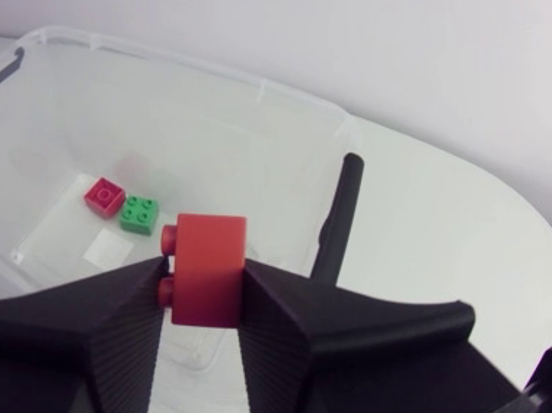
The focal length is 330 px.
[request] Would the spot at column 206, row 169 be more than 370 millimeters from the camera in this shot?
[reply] nope
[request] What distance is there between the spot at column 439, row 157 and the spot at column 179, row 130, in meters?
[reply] 0.414 meters
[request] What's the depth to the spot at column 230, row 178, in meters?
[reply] 0.277 meters
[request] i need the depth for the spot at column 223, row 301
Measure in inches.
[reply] 3.5 inches
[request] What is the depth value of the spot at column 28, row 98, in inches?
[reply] 8.7 inches
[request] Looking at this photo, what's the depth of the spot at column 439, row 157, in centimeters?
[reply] 48.5 centimeters
